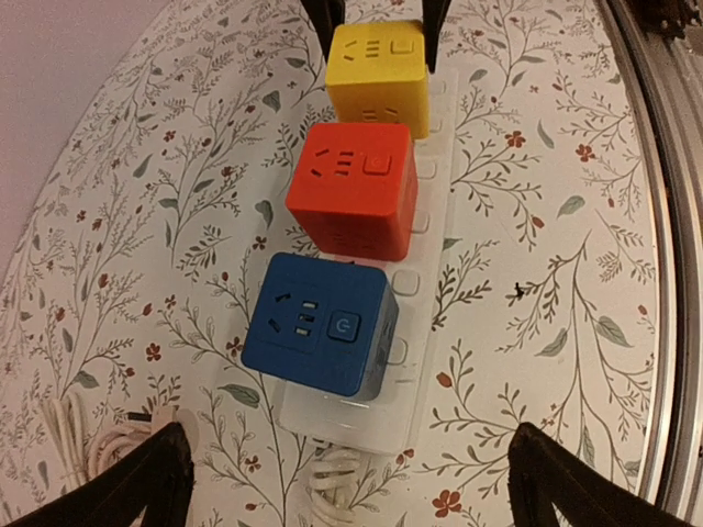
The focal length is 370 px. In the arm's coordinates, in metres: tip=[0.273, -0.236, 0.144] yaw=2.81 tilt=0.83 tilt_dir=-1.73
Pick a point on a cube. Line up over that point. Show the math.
Cube: at (377, 81)
Spot straight below the gripper: (388, 425)
Error right in the picture ~ 0.008 m, after correcting for the viewing angle (in raw pixels, the point is left of the landing spot)
Error up in the picture ~ 0.178 m
Picture right, in the arm's axes = (cos(yaw), sin(yaw)) = (cos(2.81), sin(2.81)) = (-0.946, 0.326)
Picture up, in the arm's axes = (-sin(yaw), cos(yaw)) = (-0.326, -0.946)
Move = error right * picture right + error up * picture up = 0.008 * (-0.946, 0.326) + 0.178 * (-0.326, -0.946) = (-0.066, -0.166) m
New position = tip + move = (0.273, -0.236) + (-0.066, -0.166) = (0.207, -0.402) m
Distance to move = sqrt((-0.066)**2 + (-0.166)**2) = 0.179 m
Lined up already (within 0.02 m)? 0.179 >= 0.02, so no
